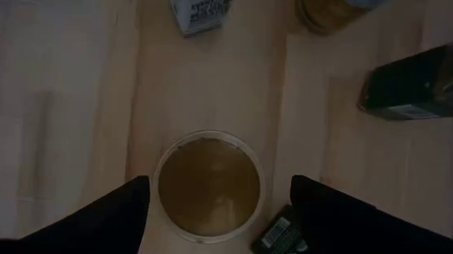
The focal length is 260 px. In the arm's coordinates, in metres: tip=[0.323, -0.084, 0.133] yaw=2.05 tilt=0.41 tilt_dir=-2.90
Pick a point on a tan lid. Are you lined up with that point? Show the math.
Tan lid: at (208, 185)
Spot straight below the gripper: (211, 181)
Error right in the picture ≈ -0.001 m
Error up in the picture ≈ -0.003 m
Picture right, in the arm's axes = (cos(yaw), sin(yaw)) = (cos(2.05), sin(2.05)) = (-0.461, 0.887)
Picture up, in the arm's axes = (-sin(yaw), cos(yaw)) = (-0.887, -0.461)
Move = error right × picture right + error up × picture up = -0.001 × (-0.461, 0.887) + (-0.003) × (-0.887, -0.461) = (0.003, 0.000) m
New position = tip + move = (0.323, -0.084) + (0.003, 0.000) = (0.326, -0.084) m
Length of the move = √(0.003² + 0.000²) = 0.003 m
Lined up (within 0.02 m)? 0.003 < 0.02, so yes
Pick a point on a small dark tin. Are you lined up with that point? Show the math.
Small dark tin: at (285, 241)
Spot straight below the gripper: (211, 181)
Error right in the picture ≈ 0.071 m
Error up in the picture ≈ -0.057 m
Picture right, in the arm's axes = (cos(yaw), sin(yaw)) = (cos(2.05), sin(2.05)) = (-0.461, 0.887)
Picture up, in the arm's axes = (-sin(yaw), cos(yaw)) = (-0.887, -0.461)
Move = error right × picture right + error up × picture up = 0.071 × (-0.461, 0.887) + (-0.057) × (-0.887, -0.461) = (0.018, 0.089) m
New position = tip + move = (0.323, -0.084) + (0.018, 0.089) = (0.341, 0.005) m
Length of the move = √(0.018² + 0.089²) = 0.091 m
Lined up (within 0.02 m)? 0.091 ≥ 0.02, so no
